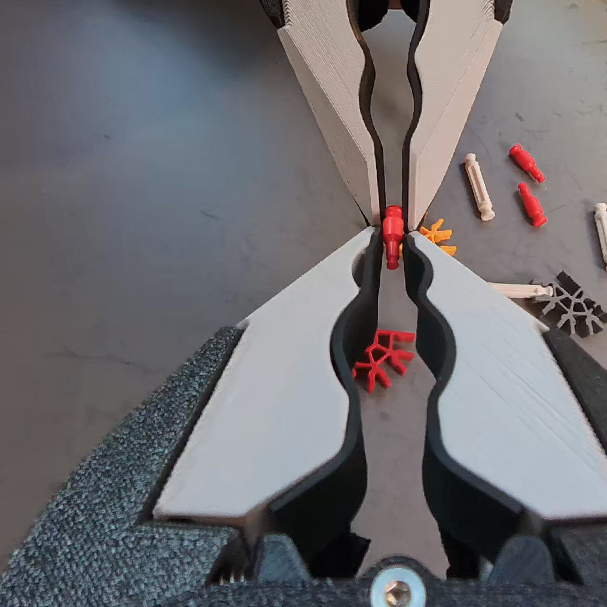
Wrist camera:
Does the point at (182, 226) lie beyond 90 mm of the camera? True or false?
true
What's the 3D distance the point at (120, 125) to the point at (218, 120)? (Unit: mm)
40 mm
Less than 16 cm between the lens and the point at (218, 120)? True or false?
false
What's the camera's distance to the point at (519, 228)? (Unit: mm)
200 mm
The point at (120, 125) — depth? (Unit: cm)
22.2 cm
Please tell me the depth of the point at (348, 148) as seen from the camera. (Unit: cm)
14.1 cm
